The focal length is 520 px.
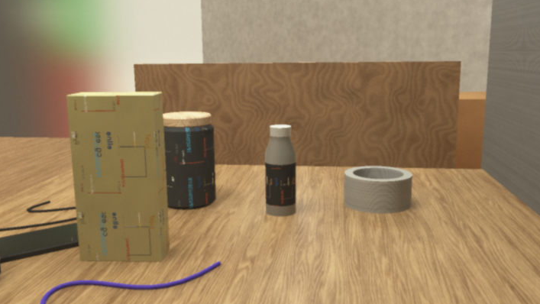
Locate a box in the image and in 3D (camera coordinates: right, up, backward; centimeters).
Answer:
(119, 176), at (-16.5, -2.6, -56.9)

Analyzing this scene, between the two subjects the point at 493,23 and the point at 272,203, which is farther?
the point at 493,23

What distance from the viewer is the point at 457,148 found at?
1674 millimetres

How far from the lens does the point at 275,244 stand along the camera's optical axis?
0.635 metres

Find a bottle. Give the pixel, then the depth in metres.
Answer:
(280, 173), 0.732 metres

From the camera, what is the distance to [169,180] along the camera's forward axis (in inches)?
30.37

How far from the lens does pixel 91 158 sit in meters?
0.567

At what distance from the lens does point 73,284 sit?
1.721ft

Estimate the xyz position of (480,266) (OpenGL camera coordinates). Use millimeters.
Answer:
(228, -124, -567)

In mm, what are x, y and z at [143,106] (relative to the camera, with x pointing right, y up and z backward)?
(-135, 48, -553)

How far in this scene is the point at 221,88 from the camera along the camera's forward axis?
1.392 meters

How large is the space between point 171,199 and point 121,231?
19.7 cm

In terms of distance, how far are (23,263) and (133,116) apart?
0.697 ft

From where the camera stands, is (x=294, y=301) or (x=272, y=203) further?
(x=272, y=203)

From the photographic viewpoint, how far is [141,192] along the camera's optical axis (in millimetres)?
571

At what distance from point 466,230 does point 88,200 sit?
47.0 cm

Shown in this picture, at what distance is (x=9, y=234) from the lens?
0.682m

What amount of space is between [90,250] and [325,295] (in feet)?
0.891
